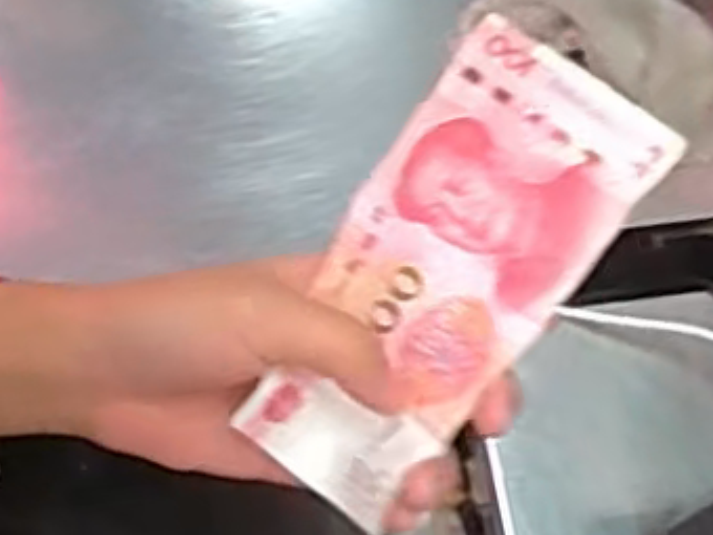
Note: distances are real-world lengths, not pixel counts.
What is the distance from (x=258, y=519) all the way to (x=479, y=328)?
30.5cm

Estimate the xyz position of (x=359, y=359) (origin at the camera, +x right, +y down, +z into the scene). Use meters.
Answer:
(0.001, 0.026, 0.354)

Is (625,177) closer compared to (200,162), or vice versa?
(625,177)

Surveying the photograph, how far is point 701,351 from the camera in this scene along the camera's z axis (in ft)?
2.220

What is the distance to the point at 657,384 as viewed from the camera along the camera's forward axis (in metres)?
0.686

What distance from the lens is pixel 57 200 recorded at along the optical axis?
0.689 meters

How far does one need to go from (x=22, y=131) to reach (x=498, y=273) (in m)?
0.382

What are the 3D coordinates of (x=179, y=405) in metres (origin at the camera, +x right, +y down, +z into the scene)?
(-0.054, 0.042, 0.370)

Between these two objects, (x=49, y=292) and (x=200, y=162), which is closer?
(x=49, y=292)

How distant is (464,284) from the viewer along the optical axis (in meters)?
0.391

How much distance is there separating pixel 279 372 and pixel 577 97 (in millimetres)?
125

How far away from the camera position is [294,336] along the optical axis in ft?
1.150

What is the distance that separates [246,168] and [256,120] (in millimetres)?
29

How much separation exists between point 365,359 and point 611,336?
1.140 ft

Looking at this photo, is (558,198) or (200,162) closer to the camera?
(558,198)

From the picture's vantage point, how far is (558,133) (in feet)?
1.257

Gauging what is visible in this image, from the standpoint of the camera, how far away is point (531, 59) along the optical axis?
37.8cm

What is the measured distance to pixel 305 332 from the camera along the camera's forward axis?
35.0 cm

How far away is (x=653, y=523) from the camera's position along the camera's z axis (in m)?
0.647

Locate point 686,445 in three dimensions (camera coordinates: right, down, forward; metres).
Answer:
(0.179, 0.097, 0.686)

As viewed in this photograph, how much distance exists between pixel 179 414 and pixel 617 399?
36.1 cm
